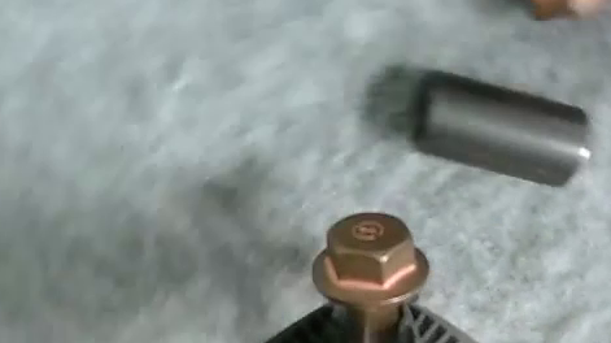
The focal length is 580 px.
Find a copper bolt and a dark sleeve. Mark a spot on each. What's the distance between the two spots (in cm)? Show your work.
Copper bolt: at (372, 274), depth ≈ 10.6 cm
Dark sleeve: at (502, 144), depth ≈ 12.0 cm
Difference across the image ≈ 3.7 cm
Depth difference = 12.0 - 10.6 = 1.4 cm
Distance = √(difference across the image² + depth difference²) = √(3.7² + 1.4²) = 4.0 cm
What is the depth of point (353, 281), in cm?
10.8
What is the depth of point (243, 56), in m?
0.122
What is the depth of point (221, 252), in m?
0.146
